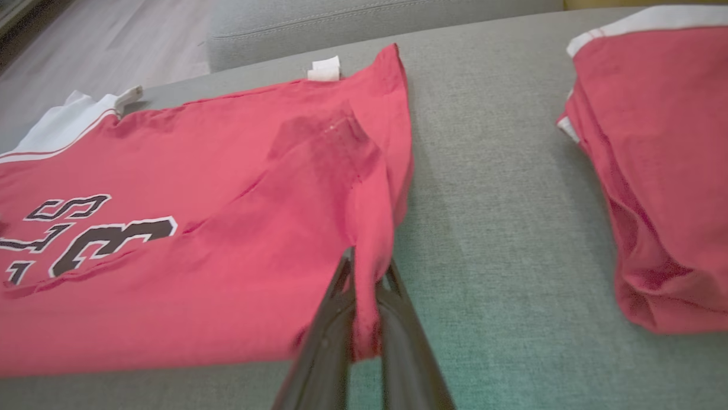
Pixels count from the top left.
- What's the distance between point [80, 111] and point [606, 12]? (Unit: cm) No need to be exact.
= 54
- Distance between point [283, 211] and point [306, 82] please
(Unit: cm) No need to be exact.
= 15
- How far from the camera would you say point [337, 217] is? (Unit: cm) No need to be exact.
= 14
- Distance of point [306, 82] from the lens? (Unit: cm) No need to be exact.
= 25
